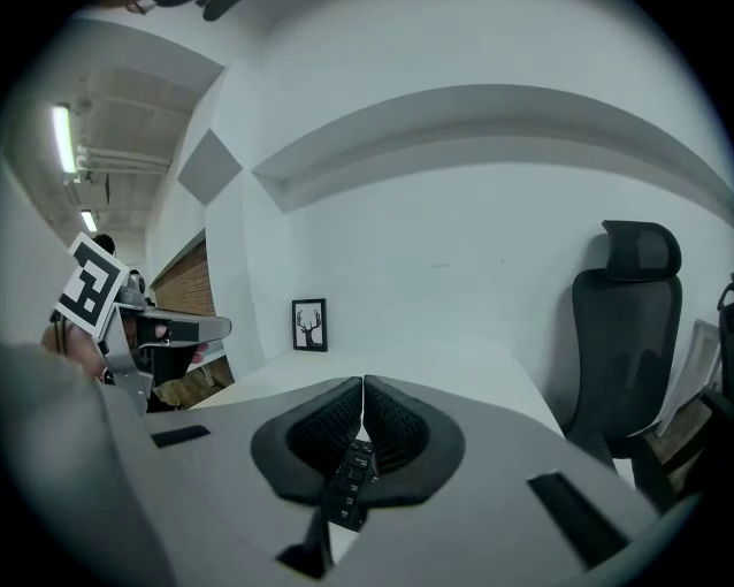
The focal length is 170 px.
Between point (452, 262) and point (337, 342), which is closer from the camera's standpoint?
point (452, 262)

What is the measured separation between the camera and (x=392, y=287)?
0.553 m

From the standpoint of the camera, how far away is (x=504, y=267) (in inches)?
16.53

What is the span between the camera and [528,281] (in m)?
0.397

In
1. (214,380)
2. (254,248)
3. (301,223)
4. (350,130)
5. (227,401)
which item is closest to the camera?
(227,401)

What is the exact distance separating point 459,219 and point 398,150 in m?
0.300

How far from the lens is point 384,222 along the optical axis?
1.726 ft

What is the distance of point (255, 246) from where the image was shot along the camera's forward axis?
55.8cm

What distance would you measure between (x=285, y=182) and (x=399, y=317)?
724mm

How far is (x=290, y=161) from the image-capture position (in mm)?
519

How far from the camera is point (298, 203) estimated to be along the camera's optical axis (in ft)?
2.067

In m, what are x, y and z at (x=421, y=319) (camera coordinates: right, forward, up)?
(0.173, 0.536, -0.083)

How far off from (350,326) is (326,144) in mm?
642

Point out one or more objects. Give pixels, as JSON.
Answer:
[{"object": "keyboard", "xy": [348, 477]}]

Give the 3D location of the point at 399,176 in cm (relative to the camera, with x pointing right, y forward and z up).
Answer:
(10.3, 48.1, 36.7)

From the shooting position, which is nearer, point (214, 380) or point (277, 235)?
point (277, 235)

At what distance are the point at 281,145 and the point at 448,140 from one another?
53.2 cm

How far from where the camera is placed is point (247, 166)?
1.608 feet
